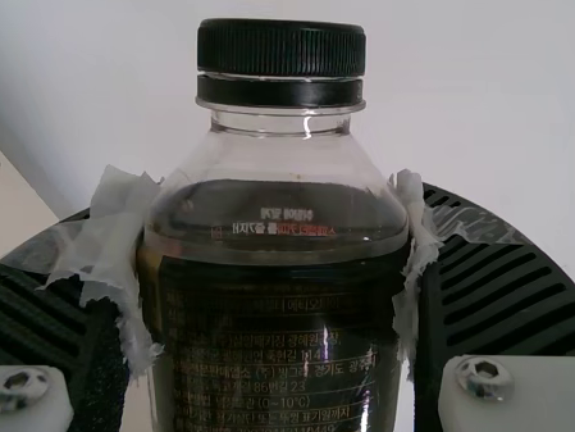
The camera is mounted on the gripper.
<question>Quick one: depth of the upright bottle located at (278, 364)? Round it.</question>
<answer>About 9 cm</answer>
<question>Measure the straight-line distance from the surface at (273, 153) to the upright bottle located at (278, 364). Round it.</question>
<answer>About 4 cm</answer>
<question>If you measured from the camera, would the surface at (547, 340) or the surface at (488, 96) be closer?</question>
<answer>The surface at (547, 340)</answer>
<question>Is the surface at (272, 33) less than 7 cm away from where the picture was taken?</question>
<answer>No</answer>
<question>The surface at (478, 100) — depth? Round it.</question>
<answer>About 51 cm</answer>
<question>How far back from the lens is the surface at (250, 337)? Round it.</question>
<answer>About 9 cm</answer>
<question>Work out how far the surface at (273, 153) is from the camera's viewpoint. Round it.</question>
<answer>About 10 cm</answer>
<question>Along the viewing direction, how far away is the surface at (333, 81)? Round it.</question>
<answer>About 10 cm</answer>
